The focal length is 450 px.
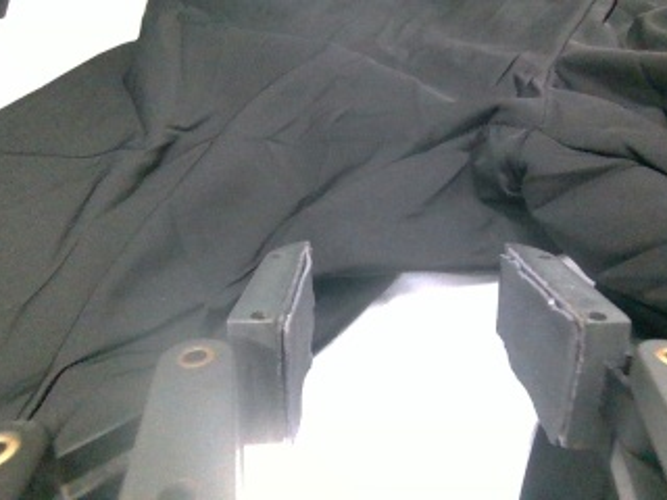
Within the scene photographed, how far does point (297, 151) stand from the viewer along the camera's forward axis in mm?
175

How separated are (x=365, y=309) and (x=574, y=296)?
0.067 meters

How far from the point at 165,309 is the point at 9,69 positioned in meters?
0.195

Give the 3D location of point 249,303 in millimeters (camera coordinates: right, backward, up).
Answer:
(-14, -76, -9)

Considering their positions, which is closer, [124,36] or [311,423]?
[311,423]

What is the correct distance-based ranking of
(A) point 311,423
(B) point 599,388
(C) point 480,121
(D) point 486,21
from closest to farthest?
(B) point 599,388 < (A) point 311,423 < (C) point 480,121 < (D) point 486,21

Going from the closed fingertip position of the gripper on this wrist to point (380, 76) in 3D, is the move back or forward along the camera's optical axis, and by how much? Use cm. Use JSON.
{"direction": "forward", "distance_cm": 7.5}

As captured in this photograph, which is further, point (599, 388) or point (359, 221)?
point (359, 221)

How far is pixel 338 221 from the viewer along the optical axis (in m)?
0.150

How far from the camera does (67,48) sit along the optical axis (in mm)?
249

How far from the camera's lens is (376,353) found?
125 mm

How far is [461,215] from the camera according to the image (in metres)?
0.143

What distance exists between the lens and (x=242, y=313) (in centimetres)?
7.2

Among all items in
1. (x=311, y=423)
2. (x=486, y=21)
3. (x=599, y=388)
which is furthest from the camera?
(x=486, y=21)

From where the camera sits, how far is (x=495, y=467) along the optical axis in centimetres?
10.5

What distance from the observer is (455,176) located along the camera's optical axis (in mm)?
154

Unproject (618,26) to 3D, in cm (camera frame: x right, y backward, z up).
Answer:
(12.6, -19.0, 9.9)

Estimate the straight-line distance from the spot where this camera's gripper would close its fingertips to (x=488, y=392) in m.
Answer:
0.043

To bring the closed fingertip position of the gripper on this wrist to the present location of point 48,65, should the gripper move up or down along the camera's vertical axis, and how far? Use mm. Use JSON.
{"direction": "up", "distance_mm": 102}

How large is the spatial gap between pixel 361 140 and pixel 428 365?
0.288 ft

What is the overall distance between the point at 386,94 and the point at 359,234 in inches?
2.74

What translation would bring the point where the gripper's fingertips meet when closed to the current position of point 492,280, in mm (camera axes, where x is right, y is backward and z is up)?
(30, -18, -2)

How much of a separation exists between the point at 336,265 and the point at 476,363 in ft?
0.160

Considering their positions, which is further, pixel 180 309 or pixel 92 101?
pixel 92 101

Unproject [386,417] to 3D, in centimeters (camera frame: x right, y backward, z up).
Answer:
(1.5, -12.4, -4.6)

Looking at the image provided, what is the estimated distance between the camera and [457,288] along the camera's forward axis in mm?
129

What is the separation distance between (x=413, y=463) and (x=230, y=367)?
0.075 meters
